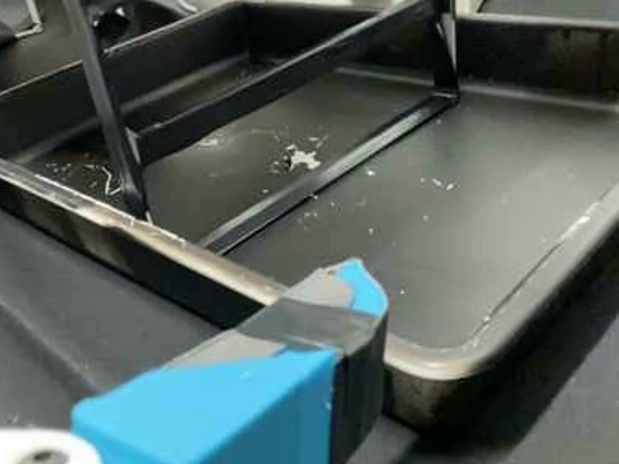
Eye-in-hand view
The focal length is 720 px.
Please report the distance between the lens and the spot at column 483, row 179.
The spot at column 483, row 179 sits about 37.1cm away.
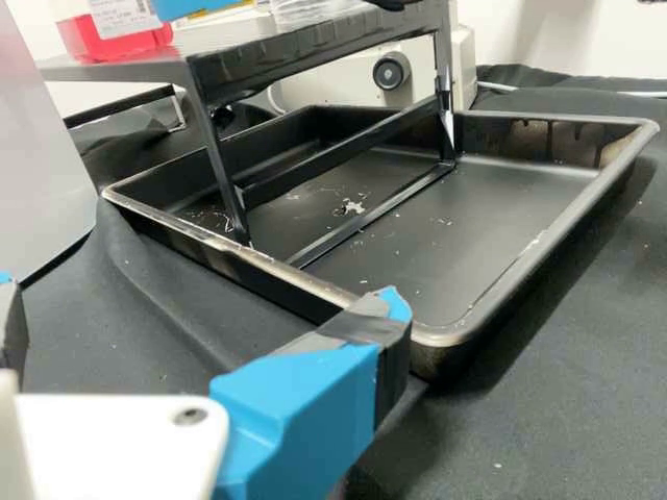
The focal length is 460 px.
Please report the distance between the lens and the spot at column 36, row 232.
The spot at column 36, row 232 sits about 40.3cm away.
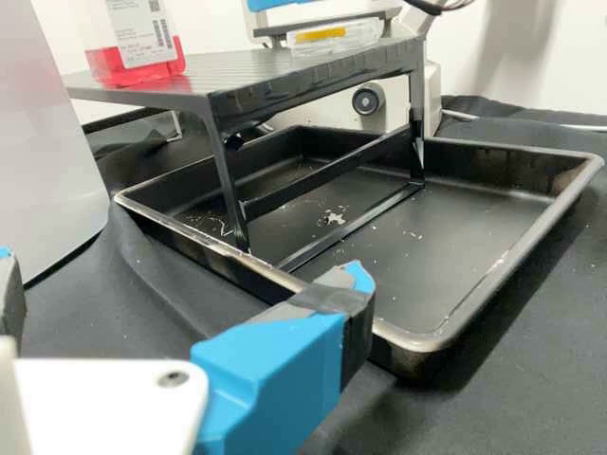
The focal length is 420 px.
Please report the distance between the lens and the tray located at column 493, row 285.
The tray located at column 493, row 285 sits about 23.1cm away.
